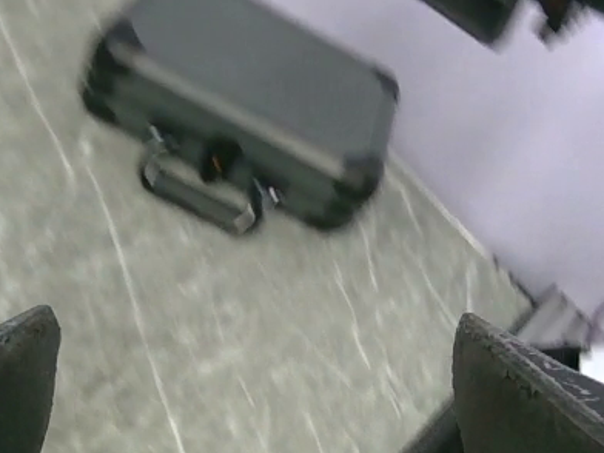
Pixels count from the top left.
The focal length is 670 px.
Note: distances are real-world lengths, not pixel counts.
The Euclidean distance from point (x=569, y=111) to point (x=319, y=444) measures 48.1 cm.
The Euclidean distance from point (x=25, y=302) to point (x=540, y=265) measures 64.1 cm.
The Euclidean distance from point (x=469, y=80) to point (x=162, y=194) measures 41.9 cm.
